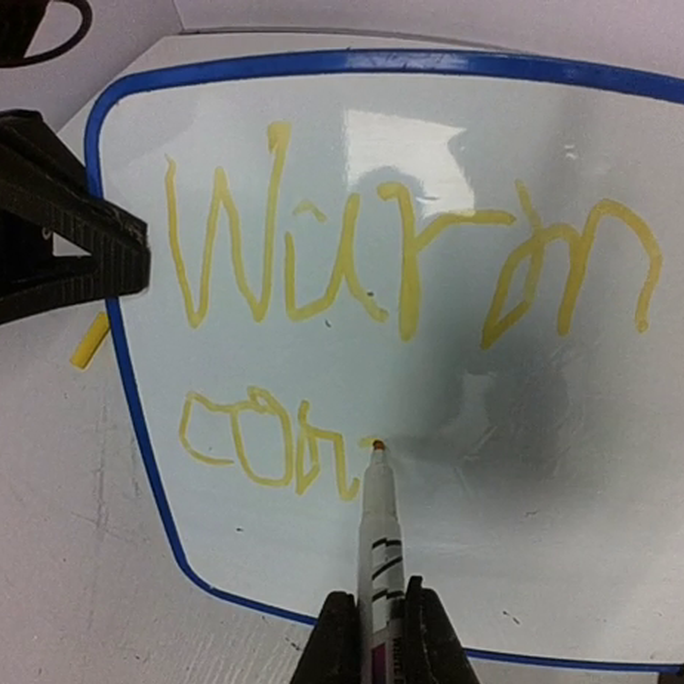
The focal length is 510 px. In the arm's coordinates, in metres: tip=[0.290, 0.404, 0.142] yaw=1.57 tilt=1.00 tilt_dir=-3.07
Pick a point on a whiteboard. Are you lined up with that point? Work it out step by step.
Whiteboard: pixel (569, 280)
Where the gripper would land if it went straight down: (422, 618)
Error right in the picture ≈ 0.045 m
Error up in the picture ≈ 0.070 m
Picture right, in the arm's axes = (cos(yaw), sin(yaw)) = (cos(1.57), sin(1.57)) = (0.001, 1.000)
Picture up, in the arm's axes = (-sin(yaw), cos(yaw)) = (-1.000, 0.001)
Move = error right × picture right + error up × picture up = 0.045 × (0.001, 1.000) + 0.070 × (-1.000, 0.001) = (-0.070, 0.045) m
New position = tip + move = (0.290, 0.404) + (-0.070, 0.045) = (0.220, 0.449) m
Distance to move = √((-0.070)² + 0.045²) = 0.083 m
Lined up (within 0.02 m)? 0.083 ≥ 0.02, so no
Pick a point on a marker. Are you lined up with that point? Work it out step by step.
Marker: pixel (381, 578)
Where the gripper would land if it went straight down: (422, 618)
Error right in the picture ≈ -0.001 m
Error up in the picture ≈ 0.007 m
Picture right, in the arm's axes = (cos(yaw), sin(yaw)) = (cos(1.57), sin(1.57)) = (0.001, 1.000)
Picture up, in the arm's axes = (-sin(yaw), cos(yaw)) = (-1.000, 0.001)
Move = error right × picture right + error up × picture up = -0.001 × (0.001, 1.000) + 0.007 × (-1.000, 0.001) = (-0.007, -0.001) m
New position = tip + move = (0.290, 0.404) + (-0.007, -0.001) = (0.283, 0.403) m
Distance to move = √((-0.007)² + (-0.001)²) = 0.007 m
Lined up (within 0.02 m)? 0.007 < 0.02, so yes
